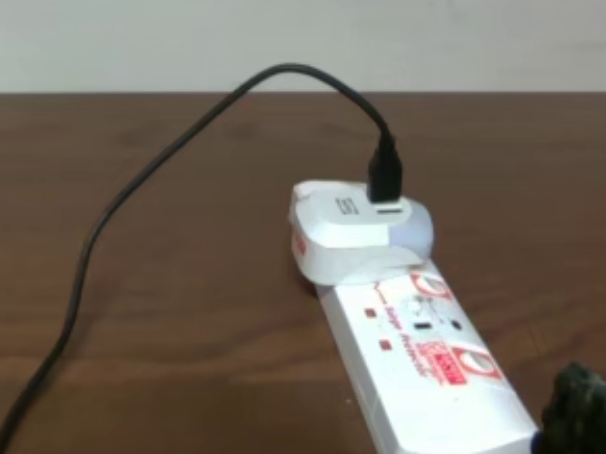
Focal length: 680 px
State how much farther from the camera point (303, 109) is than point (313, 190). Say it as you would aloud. Nine inches
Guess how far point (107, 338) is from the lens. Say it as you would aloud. Thirteen inches
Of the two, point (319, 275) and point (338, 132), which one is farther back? Point (338, 132)
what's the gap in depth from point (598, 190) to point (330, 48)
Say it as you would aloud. Four inches
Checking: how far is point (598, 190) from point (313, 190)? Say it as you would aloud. Ten inches
